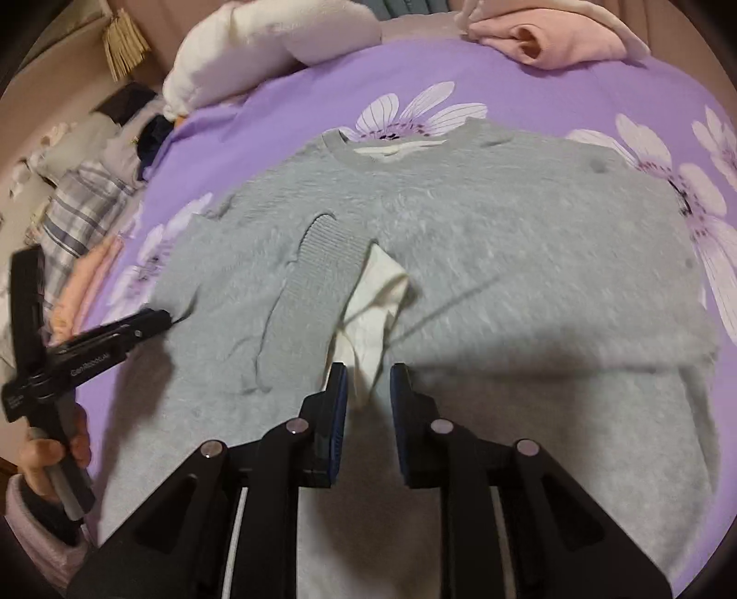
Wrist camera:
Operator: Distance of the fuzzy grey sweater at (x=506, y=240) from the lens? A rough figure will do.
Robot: 15 cm
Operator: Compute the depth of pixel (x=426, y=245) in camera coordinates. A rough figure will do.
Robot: 16 cm
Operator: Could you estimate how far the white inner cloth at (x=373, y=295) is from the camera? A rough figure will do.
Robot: 13 cm
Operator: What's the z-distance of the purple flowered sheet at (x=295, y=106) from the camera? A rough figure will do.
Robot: 34 cm
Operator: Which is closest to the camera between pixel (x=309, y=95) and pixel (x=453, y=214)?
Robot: pixel (x=453, y=214)
